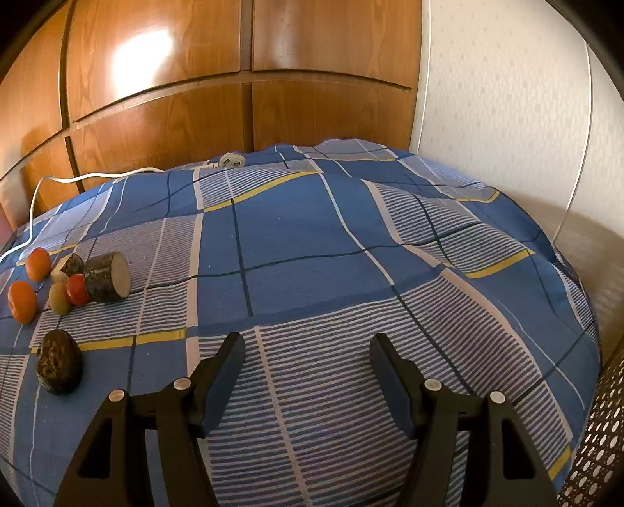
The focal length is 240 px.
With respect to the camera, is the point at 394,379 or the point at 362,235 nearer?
the point at 394,379

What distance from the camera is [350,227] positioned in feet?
0.680

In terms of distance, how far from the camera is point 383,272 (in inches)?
6.44

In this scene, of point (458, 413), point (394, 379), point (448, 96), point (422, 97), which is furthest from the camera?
point (422, 97)

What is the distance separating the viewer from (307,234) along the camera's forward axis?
0.649 feet

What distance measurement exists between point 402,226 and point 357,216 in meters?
0.042

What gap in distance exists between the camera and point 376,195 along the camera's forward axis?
0.207m

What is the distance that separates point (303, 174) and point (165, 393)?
0.709 feet

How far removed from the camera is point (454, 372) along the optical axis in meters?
0.102

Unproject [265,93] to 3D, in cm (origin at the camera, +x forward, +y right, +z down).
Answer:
(34.3, -7.4, -32.5)

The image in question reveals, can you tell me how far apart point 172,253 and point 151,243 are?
3.6 cm

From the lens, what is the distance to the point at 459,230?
18.3cm

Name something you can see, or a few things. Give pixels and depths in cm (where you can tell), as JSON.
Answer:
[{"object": "small greenish fruit", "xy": [59, 298]}, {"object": "red fruit", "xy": [78, 289]}, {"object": "white plug", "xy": [232, 161], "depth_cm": 29.6}, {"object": "bedspread", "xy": [312, 242], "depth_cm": 19.0}]

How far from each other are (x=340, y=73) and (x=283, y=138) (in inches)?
7.23

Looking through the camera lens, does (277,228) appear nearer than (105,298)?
No

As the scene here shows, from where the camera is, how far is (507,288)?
150 millimetres

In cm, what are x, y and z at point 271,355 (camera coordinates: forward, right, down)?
(11.5, -1.8, 4.2)

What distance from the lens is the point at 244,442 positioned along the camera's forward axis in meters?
0.080
